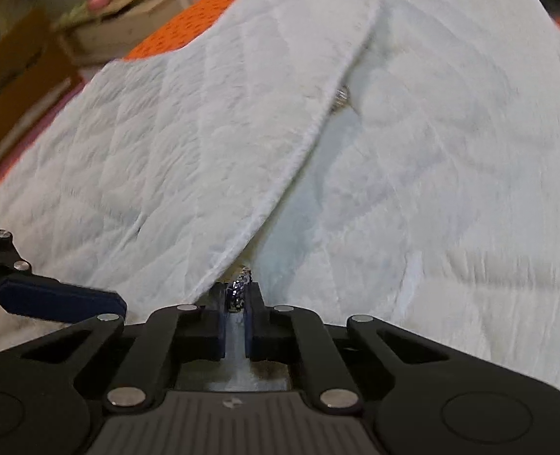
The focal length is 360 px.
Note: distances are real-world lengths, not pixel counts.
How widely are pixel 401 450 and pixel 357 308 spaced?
4.29 inches

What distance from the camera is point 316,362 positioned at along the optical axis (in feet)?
0.238

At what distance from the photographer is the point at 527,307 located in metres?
0.118

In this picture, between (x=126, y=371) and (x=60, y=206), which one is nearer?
(x=126, y=371)

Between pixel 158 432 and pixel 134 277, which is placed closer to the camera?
pixel 158 432

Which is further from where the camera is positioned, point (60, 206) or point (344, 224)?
point (60, 206)

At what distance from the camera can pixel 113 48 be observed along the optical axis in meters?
2.824

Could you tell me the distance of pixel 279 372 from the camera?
0.137 m

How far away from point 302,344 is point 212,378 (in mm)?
73

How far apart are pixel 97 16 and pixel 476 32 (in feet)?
10.900

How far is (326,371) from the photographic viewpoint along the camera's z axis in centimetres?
6.9

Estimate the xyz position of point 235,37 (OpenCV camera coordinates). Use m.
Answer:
(-0.041, -0.193, 0.331)

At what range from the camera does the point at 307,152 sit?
199 mm

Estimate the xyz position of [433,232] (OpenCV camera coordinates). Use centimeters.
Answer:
(7.2, 0.3, 16.0)

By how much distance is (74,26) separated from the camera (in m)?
2.798

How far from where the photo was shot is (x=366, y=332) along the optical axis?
0.292 ft

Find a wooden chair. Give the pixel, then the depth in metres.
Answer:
[0,97], 0.643 metres

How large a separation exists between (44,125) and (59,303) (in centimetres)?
79.0

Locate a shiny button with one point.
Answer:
[241, 285]
